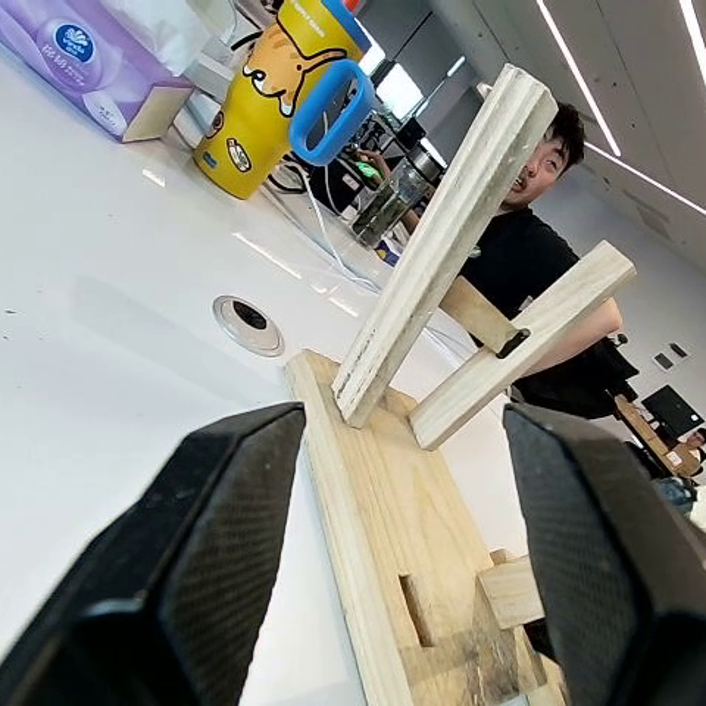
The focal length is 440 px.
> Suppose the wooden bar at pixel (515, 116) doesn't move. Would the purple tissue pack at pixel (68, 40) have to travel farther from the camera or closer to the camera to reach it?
closer
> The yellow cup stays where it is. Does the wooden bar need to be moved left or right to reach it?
left
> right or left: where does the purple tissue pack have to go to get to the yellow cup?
right
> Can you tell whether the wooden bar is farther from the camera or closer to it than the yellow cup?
closer
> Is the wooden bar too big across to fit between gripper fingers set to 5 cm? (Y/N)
N
